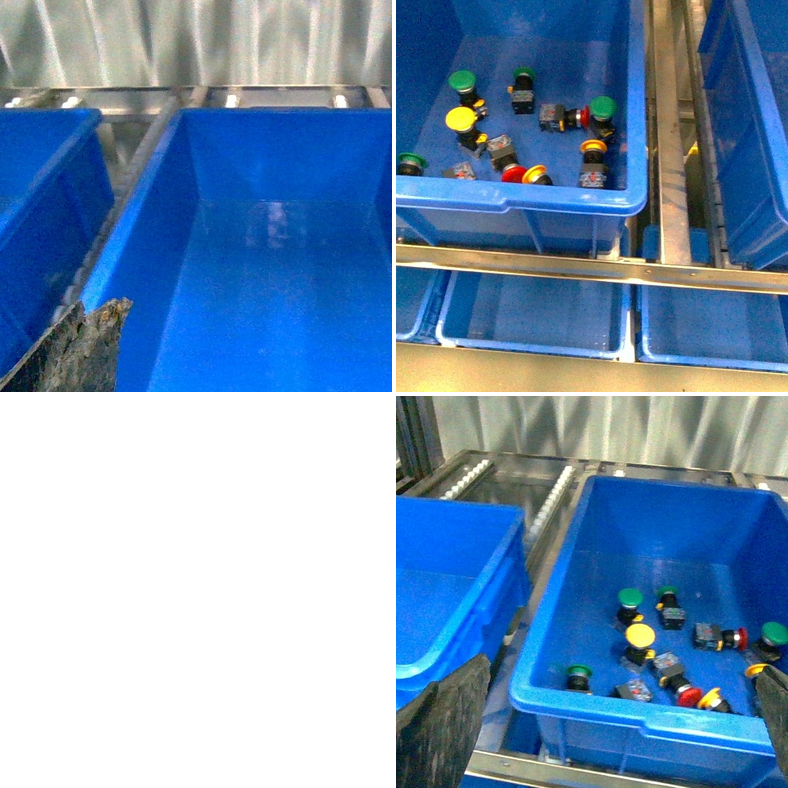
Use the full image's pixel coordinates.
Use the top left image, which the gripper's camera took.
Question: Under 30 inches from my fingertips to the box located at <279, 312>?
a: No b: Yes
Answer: b

